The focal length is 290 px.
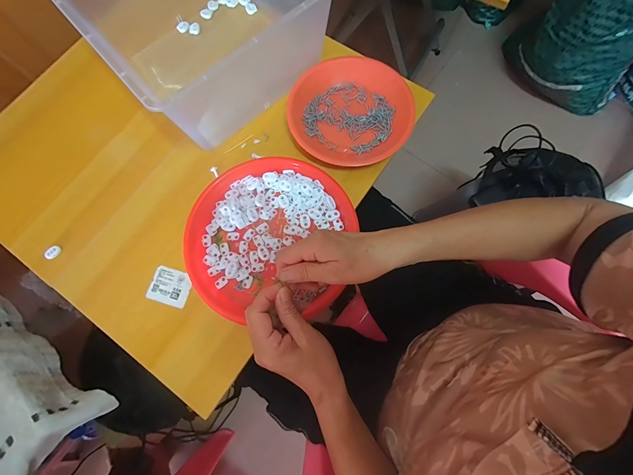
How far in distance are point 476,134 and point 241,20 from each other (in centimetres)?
90.1

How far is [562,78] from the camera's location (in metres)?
0.903

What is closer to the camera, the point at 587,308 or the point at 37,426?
the point at 587,308

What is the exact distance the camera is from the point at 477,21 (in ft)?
3.512

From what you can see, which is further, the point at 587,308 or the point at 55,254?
the point at 55,254

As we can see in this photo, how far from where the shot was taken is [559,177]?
0.580 m

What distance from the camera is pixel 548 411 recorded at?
204mm

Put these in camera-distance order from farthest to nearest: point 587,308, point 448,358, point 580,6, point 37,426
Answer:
point 580,6
point 37,426
point 448,358
point 587,308

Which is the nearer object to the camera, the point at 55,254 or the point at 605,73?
the point at 55,254

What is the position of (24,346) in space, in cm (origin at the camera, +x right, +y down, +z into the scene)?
(-44.7, 16.7, 44.7)

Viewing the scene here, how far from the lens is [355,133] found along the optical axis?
0.468 m

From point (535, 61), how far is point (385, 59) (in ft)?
1.519

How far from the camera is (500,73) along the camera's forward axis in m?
1.040

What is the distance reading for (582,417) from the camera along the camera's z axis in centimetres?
19.4

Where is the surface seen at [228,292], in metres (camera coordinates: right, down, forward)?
(-0.124, 0.078, 0.411)

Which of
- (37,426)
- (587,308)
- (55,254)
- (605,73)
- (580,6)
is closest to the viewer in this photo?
(587,308)

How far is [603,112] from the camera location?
959 mm

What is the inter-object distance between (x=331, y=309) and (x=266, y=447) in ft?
1.376

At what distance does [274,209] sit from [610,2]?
0.971m

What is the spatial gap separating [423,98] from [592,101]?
0.854m

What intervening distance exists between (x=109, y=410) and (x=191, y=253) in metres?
0.276

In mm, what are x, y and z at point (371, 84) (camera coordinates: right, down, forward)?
(90, -254, 483)

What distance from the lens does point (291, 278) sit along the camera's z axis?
311 mm
